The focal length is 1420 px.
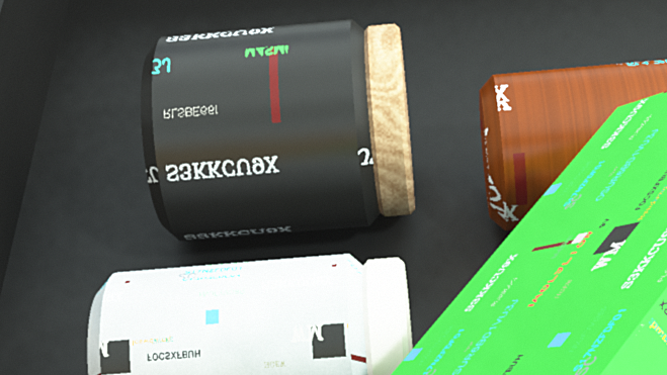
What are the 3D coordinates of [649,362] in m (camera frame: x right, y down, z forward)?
(0.080, 0.044, 0.359)

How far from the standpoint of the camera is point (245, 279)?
0.515 metres

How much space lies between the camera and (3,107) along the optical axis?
652mm

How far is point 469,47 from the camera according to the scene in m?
0.720

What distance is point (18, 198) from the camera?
66.4cm

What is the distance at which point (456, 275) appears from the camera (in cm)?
60.3

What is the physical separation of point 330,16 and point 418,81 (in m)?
0.075

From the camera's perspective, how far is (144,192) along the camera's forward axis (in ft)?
2.180

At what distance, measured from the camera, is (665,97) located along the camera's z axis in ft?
1.600

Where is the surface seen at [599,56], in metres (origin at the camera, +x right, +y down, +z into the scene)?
(0.131, -0.065, 0.703)

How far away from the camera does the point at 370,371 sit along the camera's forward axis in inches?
19.64

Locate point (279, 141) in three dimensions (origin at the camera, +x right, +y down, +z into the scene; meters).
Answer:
(-0.022, -0.019, 0.573)

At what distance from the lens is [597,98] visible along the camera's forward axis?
57.7cm
